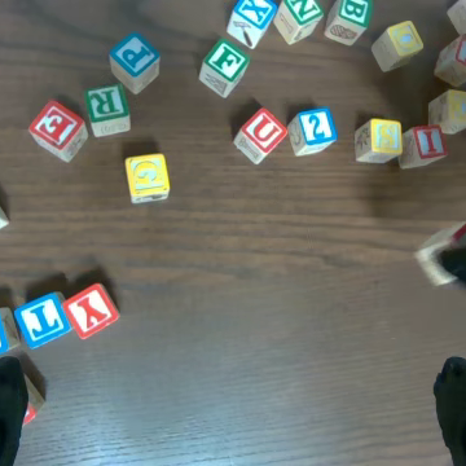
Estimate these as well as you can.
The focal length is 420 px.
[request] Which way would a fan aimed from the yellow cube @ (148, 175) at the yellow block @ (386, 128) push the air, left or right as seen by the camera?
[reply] right
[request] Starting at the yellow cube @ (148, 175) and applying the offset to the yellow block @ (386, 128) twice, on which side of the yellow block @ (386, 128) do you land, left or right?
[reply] right
